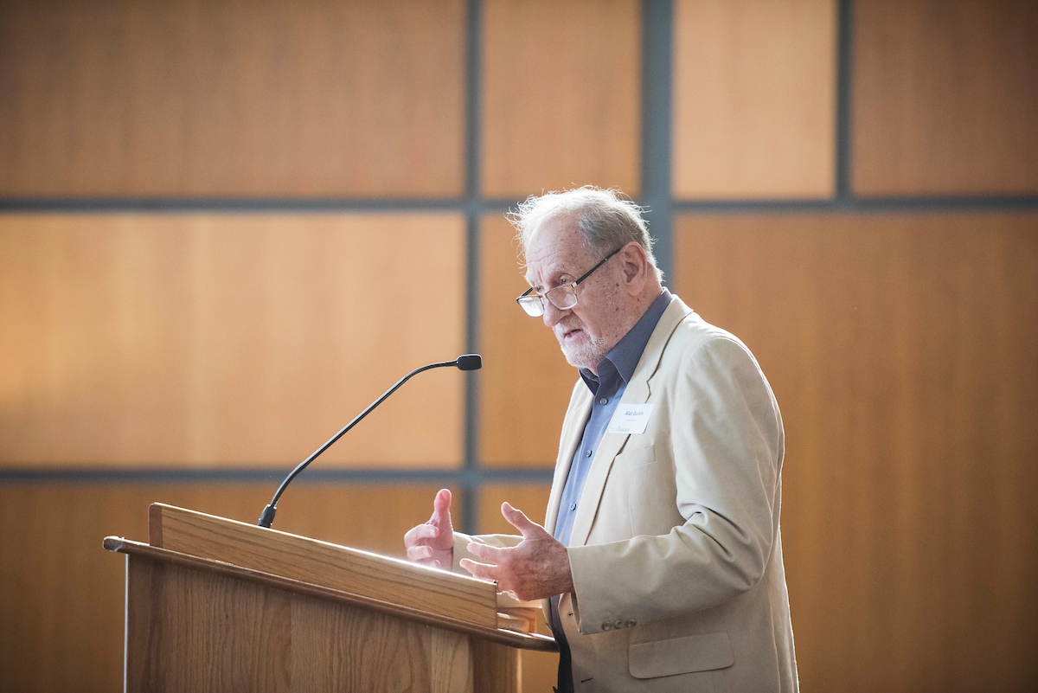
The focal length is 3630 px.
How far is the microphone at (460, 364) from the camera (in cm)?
506.9
